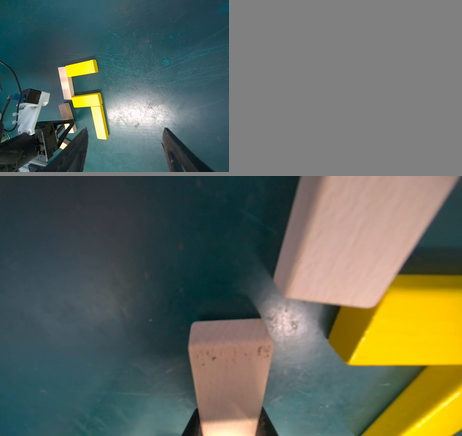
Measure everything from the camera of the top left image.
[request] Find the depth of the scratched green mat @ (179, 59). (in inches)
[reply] 6.9
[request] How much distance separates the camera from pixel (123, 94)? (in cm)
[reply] 23.4
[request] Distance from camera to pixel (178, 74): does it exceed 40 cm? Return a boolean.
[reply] False
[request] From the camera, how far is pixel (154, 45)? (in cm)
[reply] 18.7
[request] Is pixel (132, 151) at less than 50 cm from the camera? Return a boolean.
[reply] True
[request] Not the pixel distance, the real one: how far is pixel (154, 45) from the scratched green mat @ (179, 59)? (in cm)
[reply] 5.5
